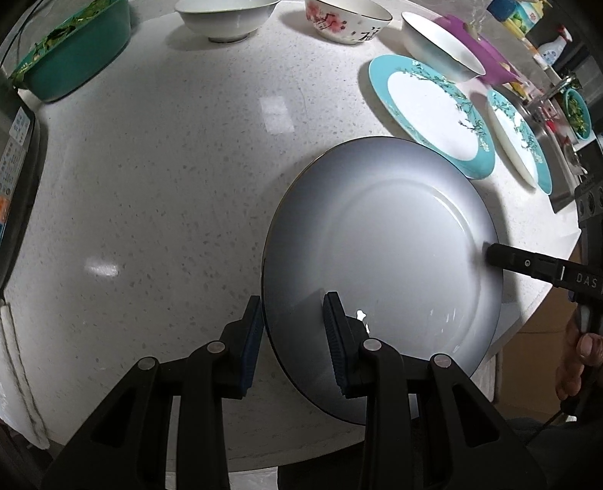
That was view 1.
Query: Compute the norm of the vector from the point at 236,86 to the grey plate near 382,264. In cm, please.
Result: ~18.4 centimeters
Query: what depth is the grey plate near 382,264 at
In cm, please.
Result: Somewhere near 14.4 centimeters.
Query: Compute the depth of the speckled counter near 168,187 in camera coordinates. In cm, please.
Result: The depth is 13.6 centimeters.
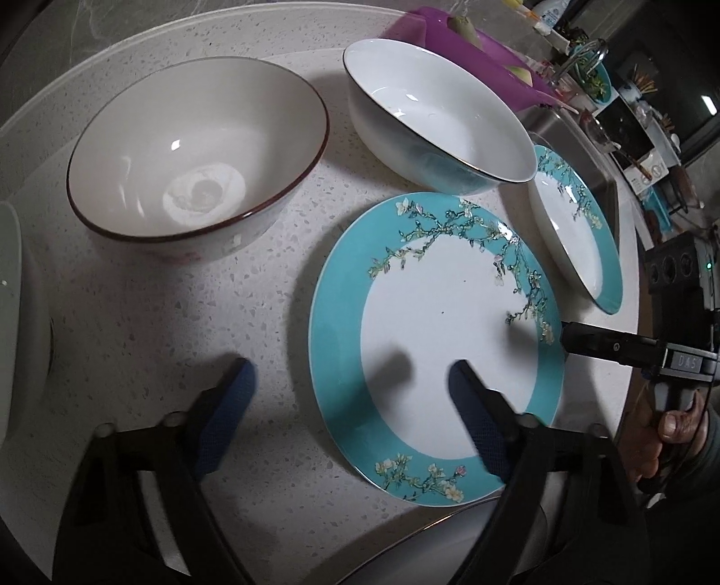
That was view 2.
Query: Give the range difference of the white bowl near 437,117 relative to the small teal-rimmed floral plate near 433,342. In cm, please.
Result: By about 5.5 centimeters.
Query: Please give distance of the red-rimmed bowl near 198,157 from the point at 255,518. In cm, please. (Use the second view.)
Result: Just about 18.8 centimeters.
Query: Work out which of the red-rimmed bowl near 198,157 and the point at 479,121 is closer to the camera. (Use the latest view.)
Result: The red-rimmed bowl near 198,157 is nearer.
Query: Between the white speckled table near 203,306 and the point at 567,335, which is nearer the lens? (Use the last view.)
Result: It's the white speckled table near 203,306.
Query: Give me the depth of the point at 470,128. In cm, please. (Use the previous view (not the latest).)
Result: 21.7 centimeters.
